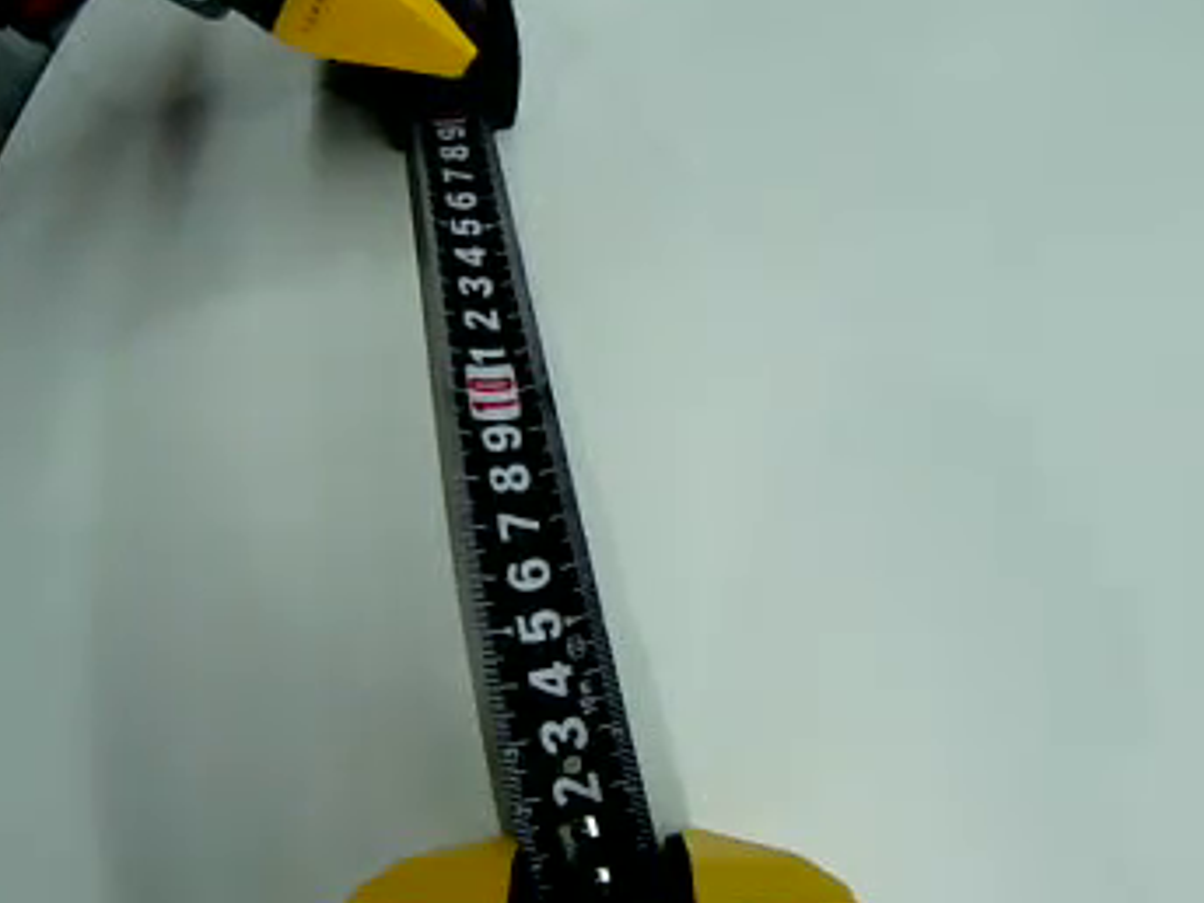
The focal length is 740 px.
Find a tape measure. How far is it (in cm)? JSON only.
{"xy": [561, 743], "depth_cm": 11.5}
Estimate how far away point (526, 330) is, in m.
0.15
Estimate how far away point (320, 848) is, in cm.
12.4
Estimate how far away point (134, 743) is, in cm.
13.1
